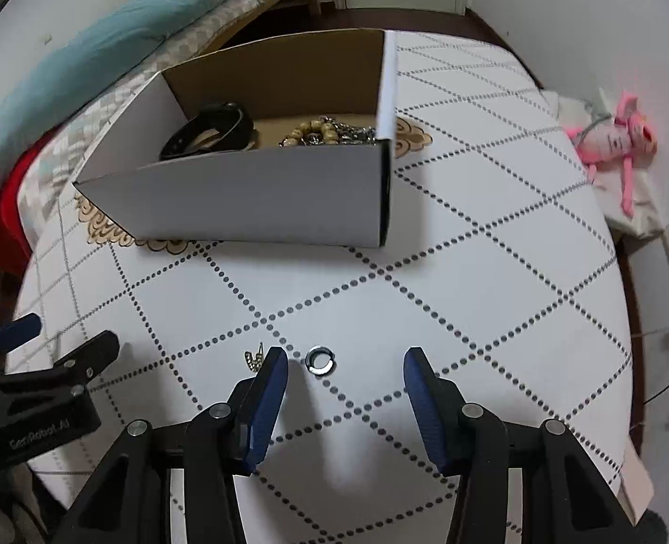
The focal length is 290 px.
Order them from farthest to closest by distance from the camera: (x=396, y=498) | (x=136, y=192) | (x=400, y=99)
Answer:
(x=400, y=99) > (x=136, y=192) > (x=396, y=498)

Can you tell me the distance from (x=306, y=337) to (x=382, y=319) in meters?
0.038

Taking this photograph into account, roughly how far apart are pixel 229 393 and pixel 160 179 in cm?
11.0

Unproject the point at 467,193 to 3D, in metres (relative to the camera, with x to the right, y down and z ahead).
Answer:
(0.081, -0.049, 0.161)

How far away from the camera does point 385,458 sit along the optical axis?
0.364 feet

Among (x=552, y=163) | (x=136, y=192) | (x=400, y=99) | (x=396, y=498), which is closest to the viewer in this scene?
(x=396, y=498)

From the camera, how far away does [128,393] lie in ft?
0.447

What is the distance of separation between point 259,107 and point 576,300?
0.259 m

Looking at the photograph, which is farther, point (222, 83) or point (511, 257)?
point (222, 83)

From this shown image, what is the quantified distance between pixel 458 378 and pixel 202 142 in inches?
9.92

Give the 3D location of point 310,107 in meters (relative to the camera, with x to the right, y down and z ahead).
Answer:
(-0.020, -0.127, 0.199)

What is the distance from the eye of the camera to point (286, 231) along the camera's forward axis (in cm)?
15.0

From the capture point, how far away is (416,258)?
148mm

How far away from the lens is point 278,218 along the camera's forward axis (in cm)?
13.8

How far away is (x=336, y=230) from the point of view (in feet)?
0.469

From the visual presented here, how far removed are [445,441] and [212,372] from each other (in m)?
0.120

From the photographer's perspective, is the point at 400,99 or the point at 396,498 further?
the point at 400,99

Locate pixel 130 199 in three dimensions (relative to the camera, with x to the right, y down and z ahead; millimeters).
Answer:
(-115, -42, 131)

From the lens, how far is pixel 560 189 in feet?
0.505

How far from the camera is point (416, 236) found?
15.4cm

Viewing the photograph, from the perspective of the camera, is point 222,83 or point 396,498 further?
point 222,83

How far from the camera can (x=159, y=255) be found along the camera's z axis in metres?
0.173

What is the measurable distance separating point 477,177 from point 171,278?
206mm
